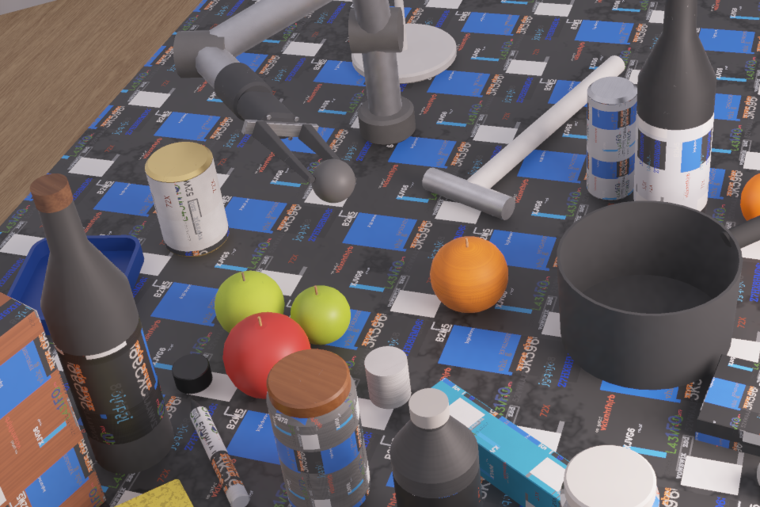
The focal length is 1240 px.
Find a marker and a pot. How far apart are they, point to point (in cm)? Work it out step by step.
Marker: pixel (218, 455), depth: about 112.3 cm
Pot: pixel (650, 279), depth: about 127.1 cm
Offset across the image: about 45.1 cm
Depth offset = 127.1 - 112.3 = 14.8 cm
Distance = sqrt(offset across the image^2 + depth offset^2) = sqrt(45.1^2 + 14.8^2) = 47.5 cm
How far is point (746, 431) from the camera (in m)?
1.070
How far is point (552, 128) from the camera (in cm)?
148.2
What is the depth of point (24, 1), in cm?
355.1
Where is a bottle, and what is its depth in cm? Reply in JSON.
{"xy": [100, 340], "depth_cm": 104.0}
